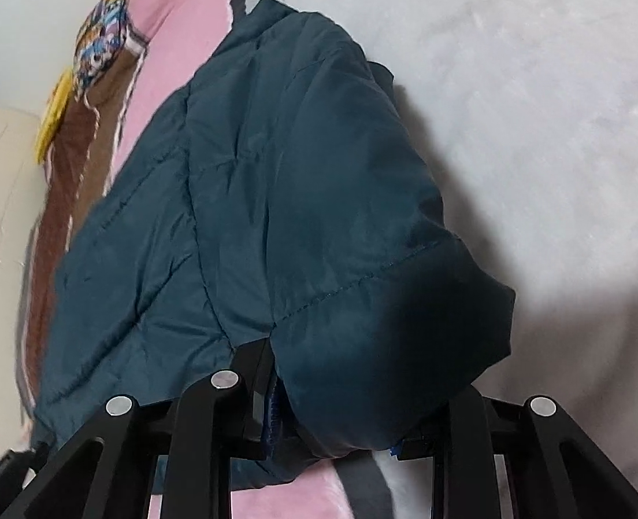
Say the depth of the colourful patterned pillow seen at (x=104, y=33). Use millimetres. 866 mm.
Depth of the point at (x=78, y=212) from the viewer? Use millimetres. 706 mm.
am i right that the point at (x=570, y=463) is further from camera than the point at (x=599, y=64) No.
Please estimate how far the colourful patterned pillow seen at (x=104, y=33) lies from the point at (x=413, y=15). Use millimetres. 1211 mm.
Compute the depth of the point at (x=413, y=15) in camera coordinates. Use millimetres. 194 mm.
Given the point at (x=327, y=361) and the point at (x=534, y=47), return the one closer to the camera. The point at (x=327, y=361).
What's the as-the-crow-flies distance from the point at (x=78, y=212) to the point at (x=534, y=47)? Use millimetres. 899 mm.
How far off is the point at (x=218, y=14) from whoever took this picture? Use millimetres. 456 mm.
